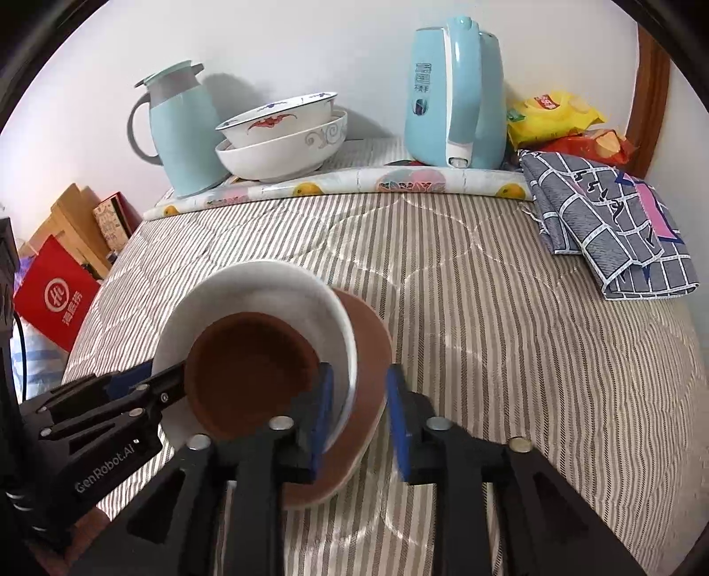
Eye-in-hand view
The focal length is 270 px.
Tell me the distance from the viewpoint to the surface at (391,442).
0.160m

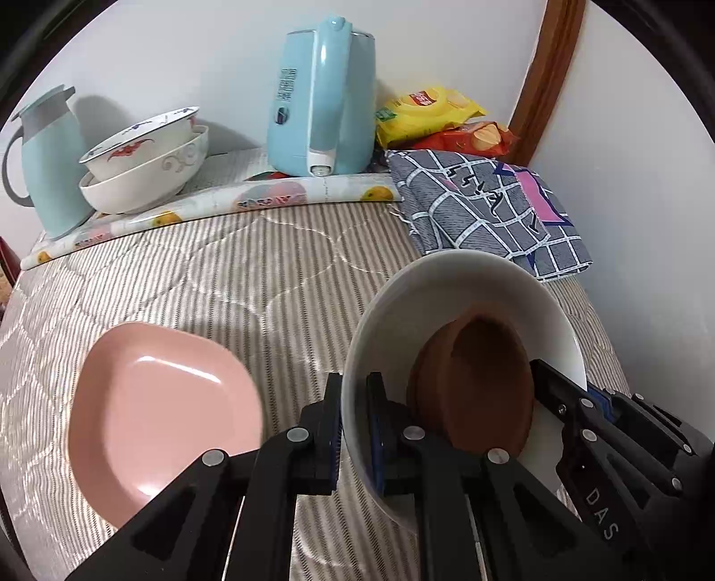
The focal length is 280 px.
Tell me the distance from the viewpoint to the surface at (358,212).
0.302m

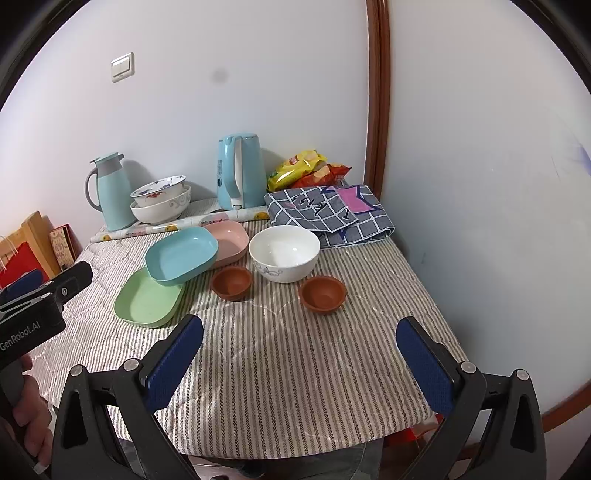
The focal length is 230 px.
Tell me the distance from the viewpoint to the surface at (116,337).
0.282m

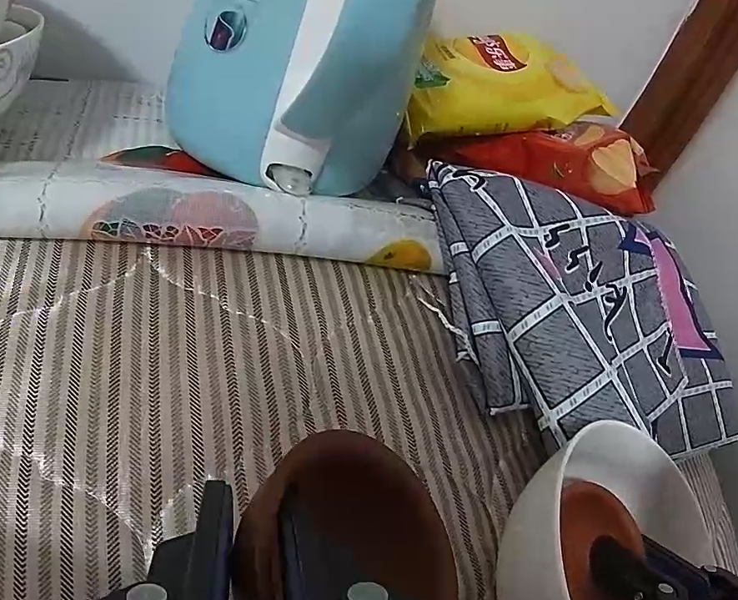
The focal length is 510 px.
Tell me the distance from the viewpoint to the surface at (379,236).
0.271m

